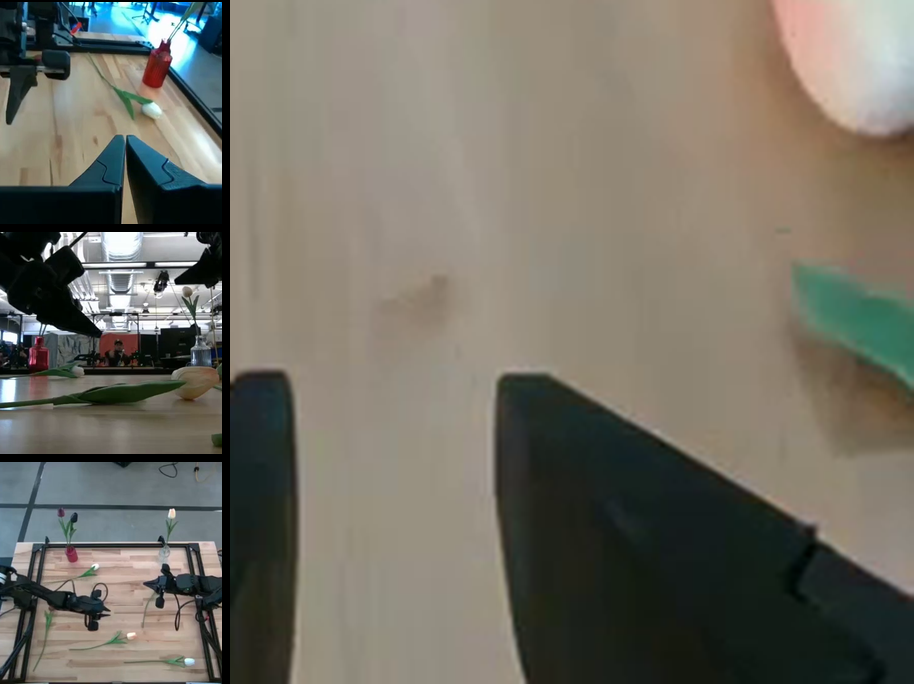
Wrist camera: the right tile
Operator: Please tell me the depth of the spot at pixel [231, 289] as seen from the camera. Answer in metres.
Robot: approximately 0.205 m
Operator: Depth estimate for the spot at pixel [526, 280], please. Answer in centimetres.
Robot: approximately 21.5 cm
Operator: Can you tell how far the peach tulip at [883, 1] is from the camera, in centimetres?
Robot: approximately 22.1 cm
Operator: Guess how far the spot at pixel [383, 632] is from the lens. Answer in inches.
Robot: approximately 7.2 in
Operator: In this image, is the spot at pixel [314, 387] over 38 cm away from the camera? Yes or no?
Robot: no
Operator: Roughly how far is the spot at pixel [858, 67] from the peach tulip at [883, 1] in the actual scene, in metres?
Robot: approximately 0.011 m
